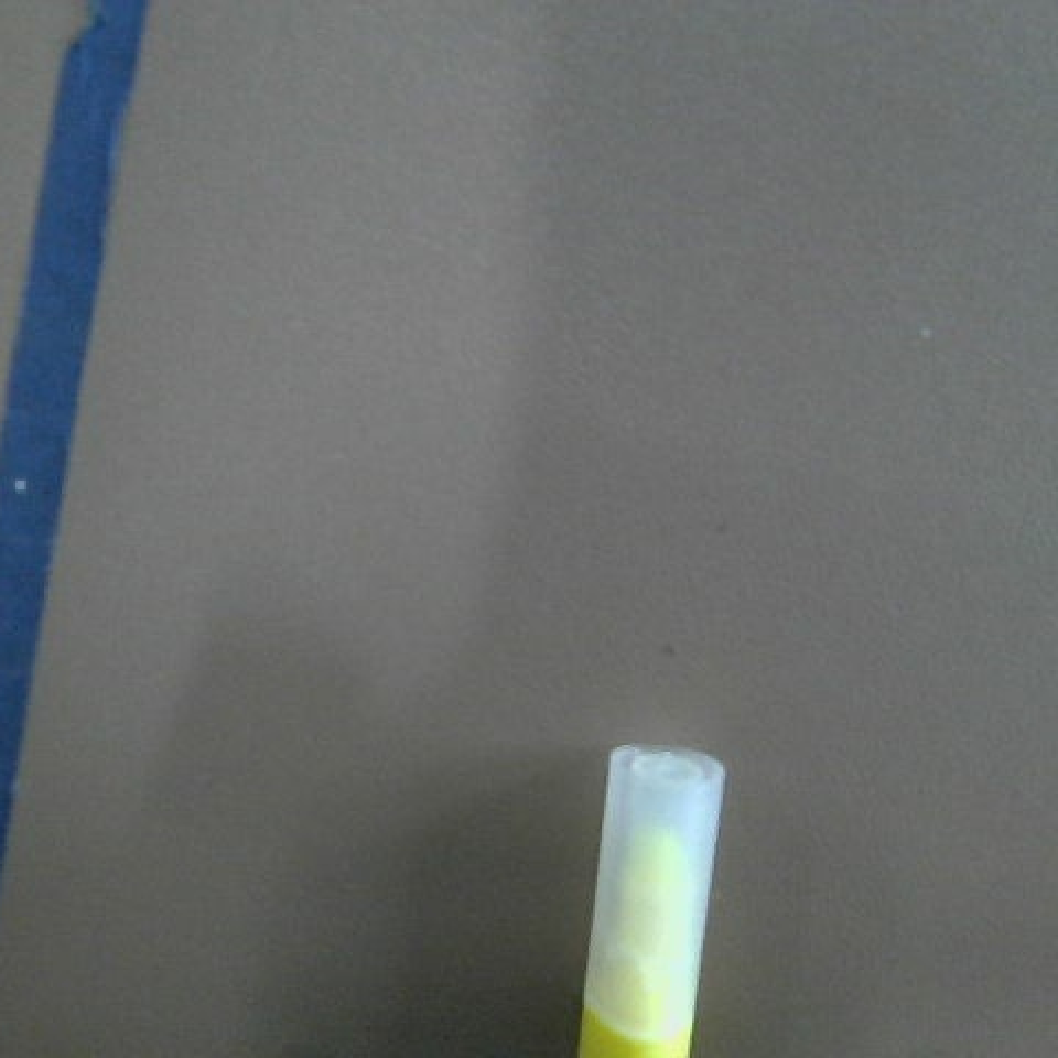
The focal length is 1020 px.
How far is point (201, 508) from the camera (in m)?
0.143
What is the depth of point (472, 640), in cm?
14.5
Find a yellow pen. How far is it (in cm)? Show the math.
Pixel: (651, 904)
Edges: (594, 899), (706, 911)
Apparent size = sqrt((706 - 594)**2 + (911 - 899)**2) = 113 px
Actual size ~ 1.5 cm
Depth = focal length * actual size / apparent size = 1020 * 1.5 / 113 = 13.5 cm
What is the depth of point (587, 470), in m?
0.142
